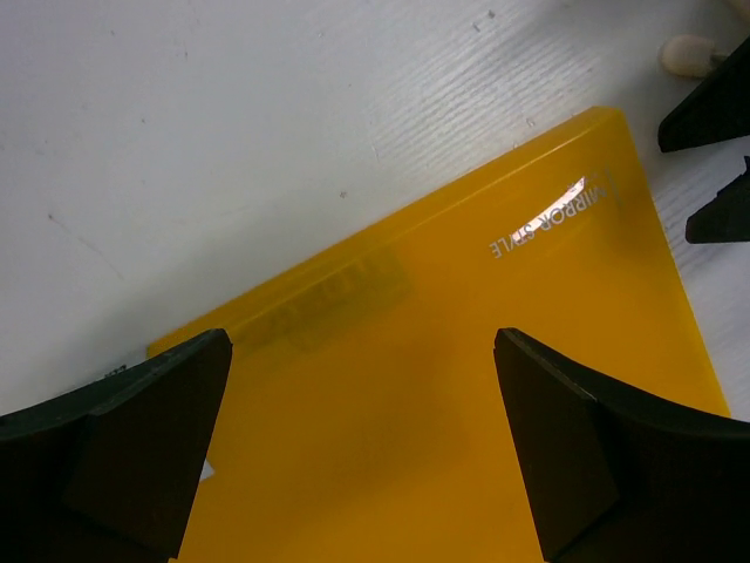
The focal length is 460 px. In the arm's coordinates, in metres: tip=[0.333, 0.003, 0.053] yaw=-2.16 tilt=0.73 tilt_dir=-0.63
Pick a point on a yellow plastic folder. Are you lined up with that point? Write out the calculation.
Yellow plastic folder: pixel (363, 445)
Going straight down, the gripper lands at: (360, 305)
Gap right in the image: about 0.001 m
Gap up in the image: about -0.068 m
Image right, in the arm's axes = (cos(yaw), sin(yaw)) = (cos(-2.16), sin(-2.16)) = (-0.556, -0.831)
Image up, in the arm's axes = (-sin(yaw), cos(yaw)) = (0.831, -0.556)
Move = gap right * image right + gap up * image up = 0.001 * (-0.556, -0.831) + (-0.068) * (0.831, -0.556) = (-0.057, 0.037) m
New position = tip + move = (0.333, 0.003) + (-0.057, 0.037) = (0.276, 0.040) m
Length of the move = sqrt((-0.057)^2 + 0.037^2) = 0.068 m
Lined up (within 0.02 m)? 0.068 >= 0.02, so no
